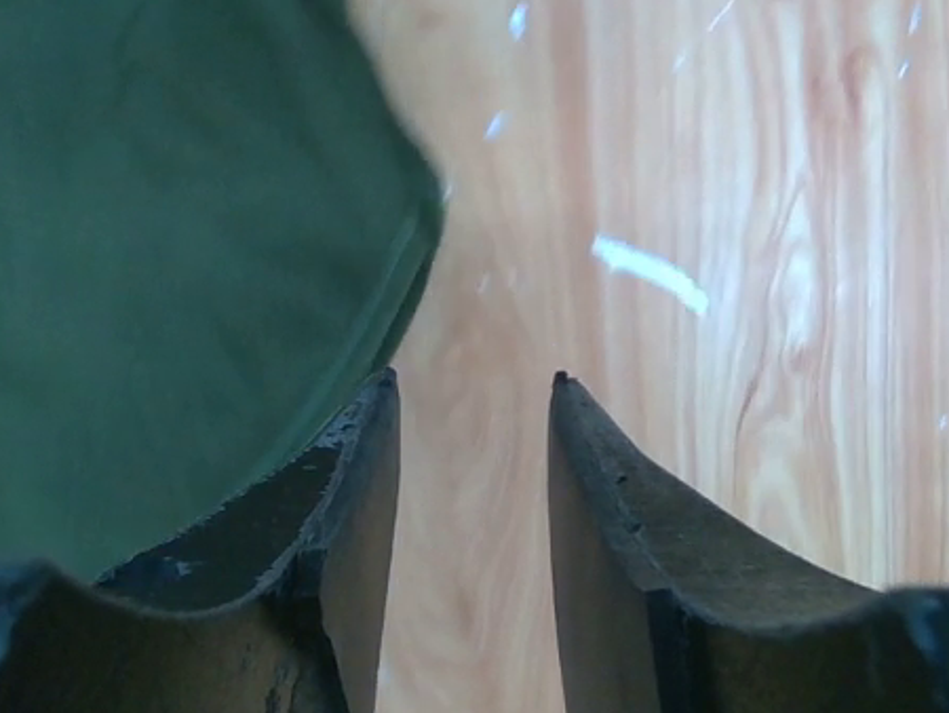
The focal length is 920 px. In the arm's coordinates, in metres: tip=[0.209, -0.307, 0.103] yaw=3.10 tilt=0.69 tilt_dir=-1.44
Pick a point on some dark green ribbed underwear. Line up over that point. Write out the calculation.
Dark green ribbed underwear: pixel (152, 193)
Where the gripper would land: (524, 280)
Offset right in the image ≈ -0.095 m
Offset up in the image ≈ 0.022 m
Image right, in the arm's axes = (cos(yaw), sin(yaw)) = (cos(3.10), sin(3.10)) = (-0.999, 0.042)
Image up, in the arm's axes = (-sin(yaw), cos(yaw)) = (-0.042, -0.999)
Move = offset right × image right + offset up × image up = -0.095 × (-0.999, 0.042) + 0.022 × (-0.042, -0.999) = (0.094, -0.026) m
Goal = tip + move = (0.209, -0.307) + (0.094, -0.026) = (0.303, -0.333) m
Distance to move = √(0.094² + (-0.026)²) = 0.098 m
Lined up already (within 0.02 m)? 0.098 ≥ 0.02, so no
